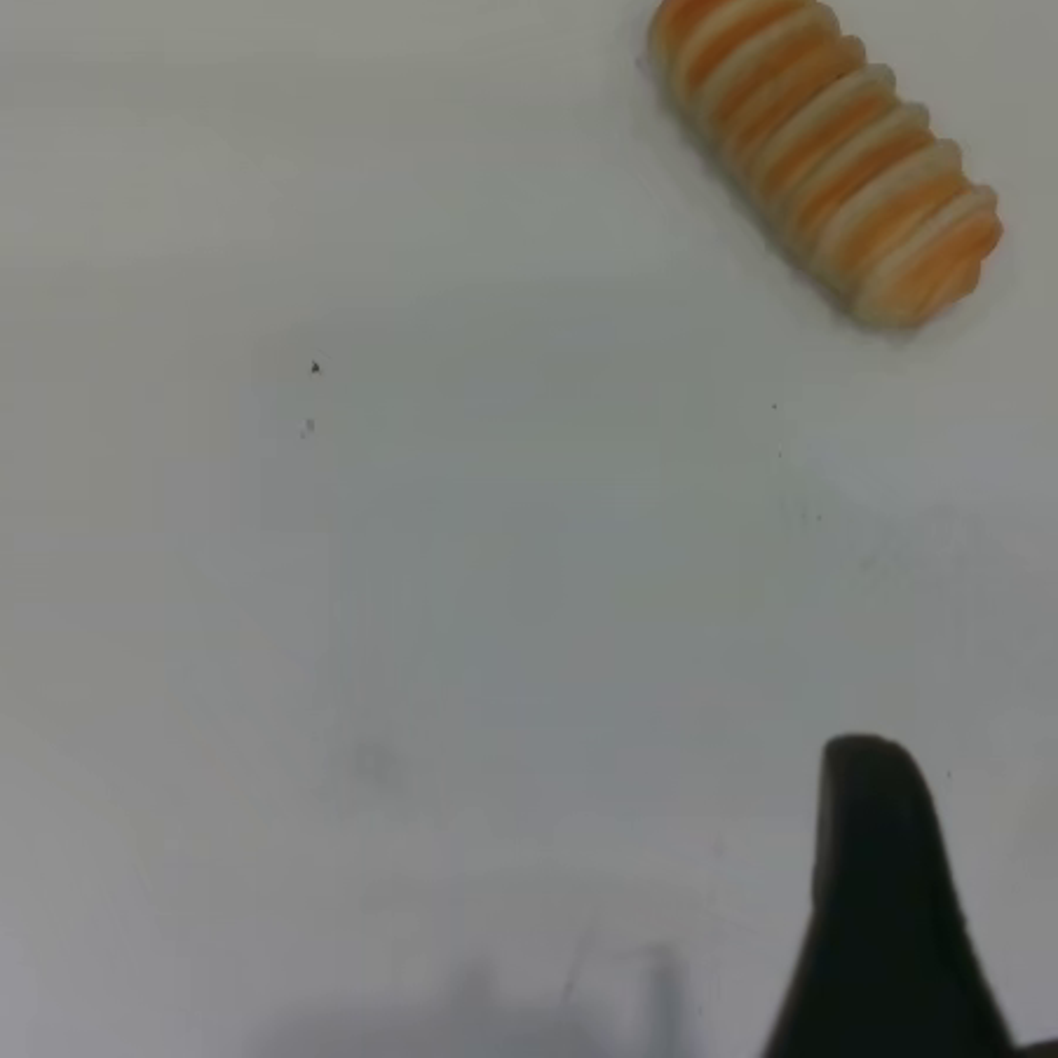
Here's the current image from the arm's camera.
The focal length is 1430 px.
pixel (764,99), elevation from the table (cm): 3.4
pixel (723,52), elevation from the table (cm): 3.4
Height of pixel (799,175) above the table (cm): 3.1
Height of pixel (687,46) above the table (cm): 2.8
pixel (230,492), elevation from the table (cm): 0.0
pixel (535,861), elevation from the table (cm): 0.0
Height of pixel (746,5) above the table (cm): 3.7
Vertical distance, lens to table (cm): 44.2
